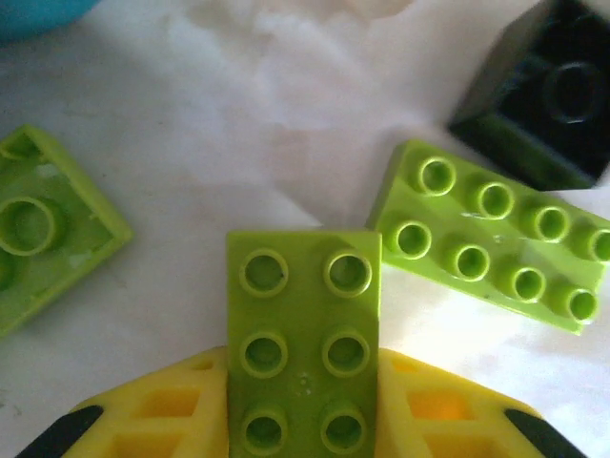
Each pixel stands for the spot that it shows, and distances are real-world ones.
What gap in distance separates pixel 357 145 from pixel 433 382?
60mm

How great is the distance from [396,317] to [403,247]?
2.3 centimetres

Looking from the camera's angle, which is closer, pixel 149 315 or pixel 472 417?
pixel 472 417

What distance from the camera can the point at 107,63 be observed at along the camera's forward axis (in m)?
0.09

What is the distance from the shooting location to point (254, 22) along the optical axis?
3.74 inches

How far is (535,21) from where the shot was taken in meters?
0.08

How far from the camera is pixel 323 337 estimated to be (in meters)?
0.07

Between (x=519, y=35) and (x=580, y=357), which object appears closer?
(x=519, y=35)

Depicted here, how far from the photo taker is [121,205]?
0.10 meters

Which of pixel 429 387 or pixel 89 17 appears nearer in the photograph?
pixel 429 387

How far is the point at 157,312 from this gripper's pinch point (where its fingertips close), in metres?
0.04

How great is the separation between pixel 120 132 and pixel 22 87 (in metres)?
0.03

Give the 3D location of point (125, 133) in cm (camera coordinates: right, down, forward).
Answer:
(-4.4, -2.5, 9.4)

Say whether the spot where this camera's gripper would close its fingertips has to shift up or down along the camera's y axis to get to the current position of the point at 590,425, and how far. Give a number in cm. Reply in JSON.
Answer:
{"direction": "down", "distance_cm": 2.4}

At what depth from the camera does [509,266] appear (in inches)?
3.70

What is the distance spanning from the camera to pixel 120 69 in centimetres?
9.3

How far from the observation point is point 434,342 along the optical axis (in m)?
0.11

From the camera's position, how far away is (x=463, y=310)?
0.11m

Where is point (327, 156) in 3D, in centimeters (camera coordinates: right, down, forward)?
(0.8, -2.0, 9.9)

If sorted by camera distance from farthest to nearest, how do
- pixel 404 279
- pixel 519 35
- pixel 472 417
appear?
pixel 404 279 > pixel 519 35 > pixel 472 417

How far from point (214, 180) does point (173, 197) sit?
0.037ft

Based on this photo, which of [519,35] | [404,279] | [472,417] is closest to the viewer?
[472,417]

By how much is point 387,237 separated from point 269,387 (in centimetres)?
4.4

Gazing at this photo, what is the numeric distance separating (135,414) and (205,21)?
0.294ft

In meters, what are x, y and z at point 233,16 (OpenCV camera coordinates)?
(-0.016, -0.055, 0.095)

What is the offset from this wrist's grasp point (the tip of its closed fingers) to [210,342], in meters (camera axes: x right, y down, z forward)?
(-0.024, -0.005, 0.006)

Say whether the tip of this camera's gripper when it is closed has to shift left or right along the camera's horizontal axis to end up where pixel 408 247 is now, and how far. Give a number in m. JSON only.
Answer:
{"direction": "right", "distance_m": 0.026}
